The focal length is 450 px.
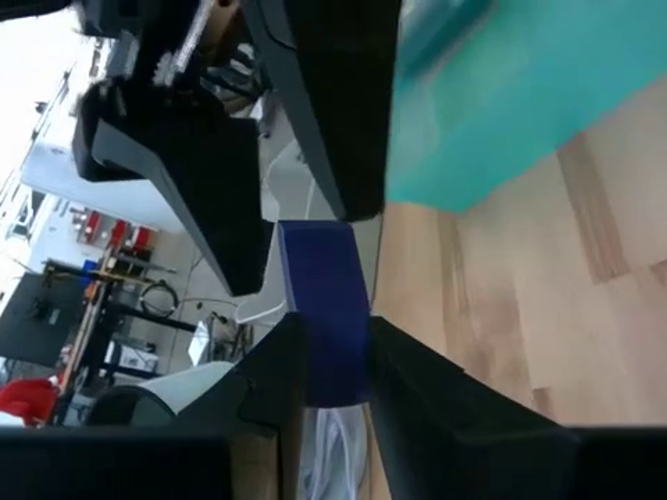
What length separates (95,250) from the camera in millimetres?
3831

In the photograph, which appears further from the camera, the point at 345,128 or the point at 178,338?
the point at 178,338

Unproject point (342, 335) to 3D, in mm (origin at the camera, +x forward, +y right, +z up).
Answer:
(103, 2, -20)

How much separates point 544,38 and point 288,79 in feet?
0.649

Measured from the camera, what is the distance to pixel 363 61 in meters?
0.086

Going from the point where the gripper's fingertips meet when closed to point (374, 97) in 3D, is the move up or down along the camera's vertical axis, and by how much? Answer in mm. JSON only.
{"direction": "up", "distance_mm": 50}

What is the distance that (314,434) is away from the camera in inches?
12.82

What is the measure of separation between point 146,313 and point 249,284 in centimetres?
321.3

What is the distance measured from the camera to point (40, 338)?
2.545m

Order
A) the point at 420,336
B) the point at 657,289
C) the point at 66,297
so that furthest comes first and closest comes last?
the point at 66,297, the point at 420,336, the point at 657,289

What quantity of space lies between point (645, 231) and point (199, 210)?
0.651ft

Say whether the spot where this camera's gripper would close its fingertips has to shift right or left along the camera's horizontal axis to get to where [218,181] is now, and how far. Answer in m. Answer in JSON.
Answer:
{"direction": "left", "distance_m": 0.035}

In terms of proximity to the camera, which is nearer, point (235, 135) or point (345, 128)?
point (345, 128)

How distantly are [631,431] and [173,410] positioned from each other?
0.795ft

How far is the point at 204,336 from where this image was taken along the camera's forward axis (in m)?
2.975

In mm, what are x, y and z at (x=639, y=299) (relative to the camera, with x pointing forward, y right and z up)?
(206, 132, -21)

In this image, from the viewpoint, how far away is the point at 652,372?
192 mm

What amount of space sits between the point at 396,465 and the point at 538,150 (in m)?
0.245

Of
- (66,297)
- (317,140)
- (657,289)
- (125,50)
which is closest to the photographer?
(317,140)

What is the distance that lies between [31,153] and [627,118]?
4370 mm

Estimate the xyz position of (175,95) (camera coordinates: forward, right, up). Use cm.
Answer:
(14.3, -5.2, 5.0)

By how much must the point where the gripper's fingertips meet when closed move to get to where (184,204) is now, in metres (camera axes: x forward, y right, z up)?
(0.016, -0.043, 0.033)

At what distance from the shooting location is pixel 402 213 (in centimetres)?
39.0

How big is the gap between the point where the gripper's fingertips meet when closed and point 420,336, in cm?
21.8

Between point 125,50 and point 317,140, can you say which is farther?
point 125,50

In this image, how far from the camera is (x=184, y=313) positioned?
3363 millimetres

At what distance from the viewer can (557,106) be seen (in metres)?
0.253
